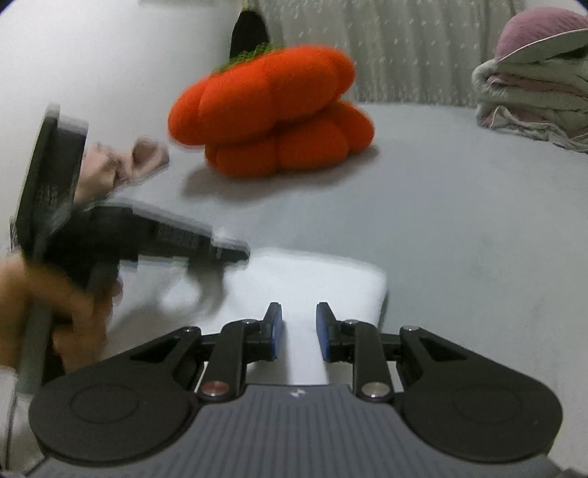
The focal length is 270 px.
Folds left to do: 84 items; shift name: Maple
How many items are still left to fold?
There are 84 items left to fold.
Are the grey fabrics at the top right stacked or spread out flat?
They are folded and stacked in a pile.
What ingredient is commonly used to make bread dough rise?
Yeast
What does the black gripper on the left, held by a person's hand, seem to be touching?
A white cloth
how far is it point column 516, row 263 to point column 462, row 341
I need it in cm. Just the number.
13
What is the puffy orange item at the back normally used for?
It is normally used as a soft cushion or decoration.
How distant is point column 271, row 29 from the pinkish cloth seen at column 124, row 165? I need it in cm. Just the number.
241
